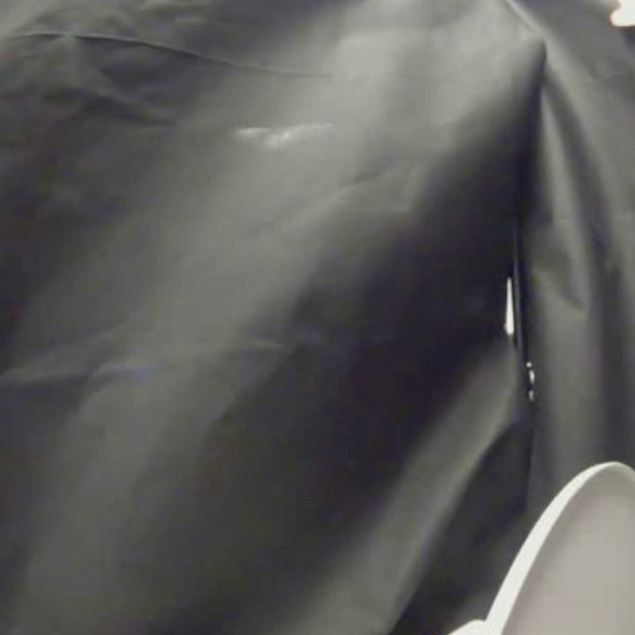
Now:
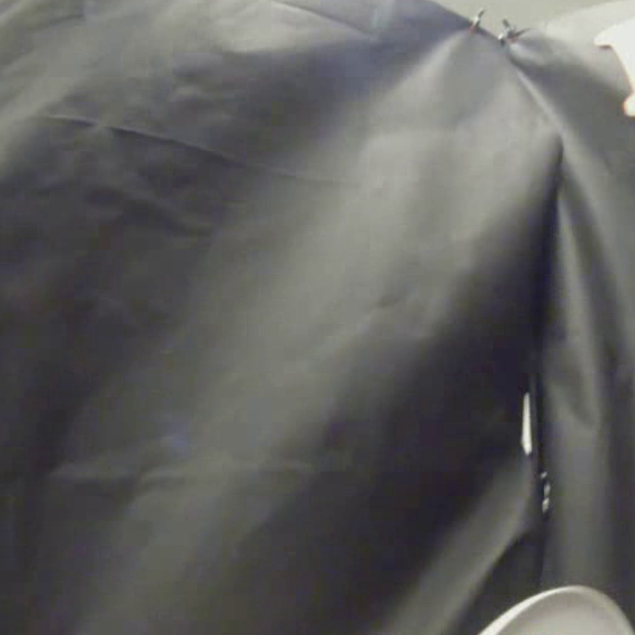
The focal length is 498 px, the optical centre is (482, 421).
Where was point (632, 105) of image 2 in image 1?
[619, 17]
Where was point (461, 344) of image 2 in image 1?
[442, 224]
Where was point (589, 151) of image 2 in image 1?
[573, 59]
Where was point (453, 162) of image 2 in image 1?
[433, 58]
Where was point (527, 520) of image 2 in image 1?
[514, 409]
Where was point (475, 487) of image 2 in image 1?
[458, 374]
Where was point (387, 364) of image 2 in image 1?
[364, 239]
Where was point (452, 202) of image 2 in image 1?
[431, 91]
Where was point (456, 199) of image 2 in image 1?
[436, 89]
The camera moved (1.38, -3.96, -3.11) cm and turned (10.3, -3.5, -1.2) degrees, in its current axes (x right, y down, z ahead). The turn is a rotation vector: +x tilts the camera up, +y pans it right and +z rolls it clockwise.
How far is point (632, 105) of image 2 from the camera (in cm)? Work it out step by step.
Match in image 1: (619, 17)
Lens distortion: too large to triangulate
Estimated depth ≈ 62.6 cm
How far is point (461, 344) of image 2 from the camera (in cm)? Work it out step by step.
Match in image 1: (442, 224)
Lens distortion: too large to triangulate
Estimated depth ≈ 45.9 cm
